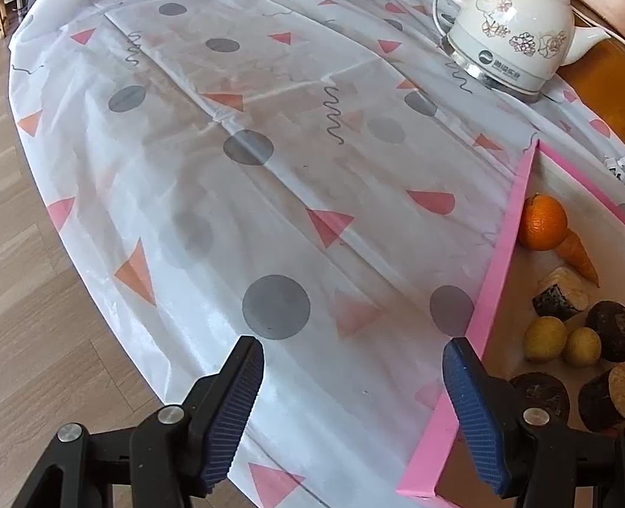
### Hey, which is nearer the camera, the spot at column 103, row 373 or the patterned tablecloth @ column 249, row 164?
The patterned tablecloth @ column 249, row 164.

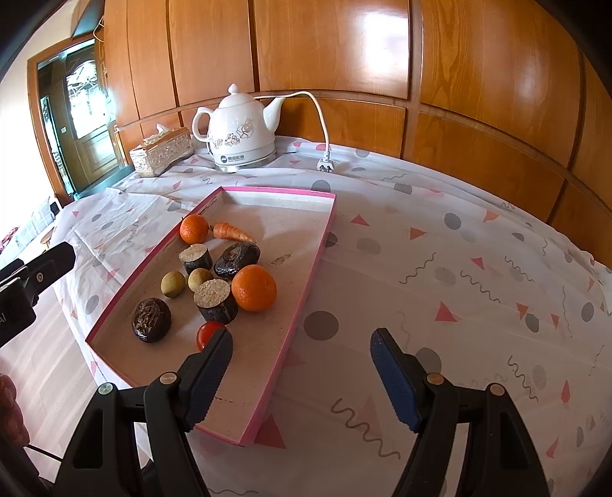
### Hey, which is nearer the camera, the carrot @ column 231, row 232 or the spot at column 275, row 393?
The spot at column 275, row 393.

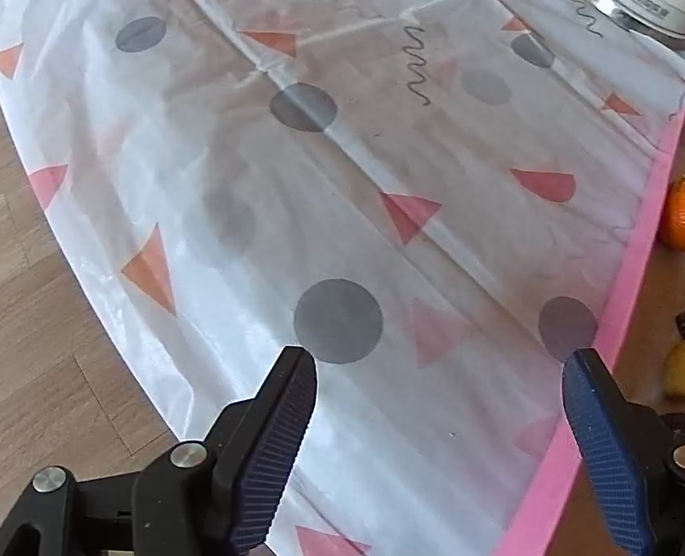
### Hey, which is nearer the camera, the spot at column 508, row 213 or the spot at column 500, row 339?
The spot at column 500, row 339.

